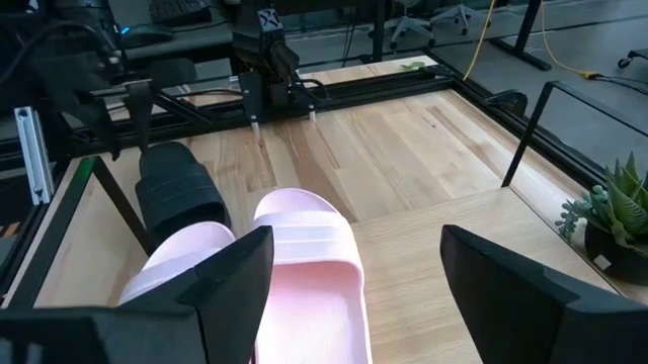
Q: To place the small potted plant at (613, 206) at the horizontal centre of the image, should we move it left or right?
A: Left.
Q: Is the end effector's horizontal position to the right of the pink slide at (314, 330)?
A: Yes.
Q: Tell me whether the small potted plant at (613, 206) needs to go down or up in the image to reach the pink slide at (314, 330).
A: Down.
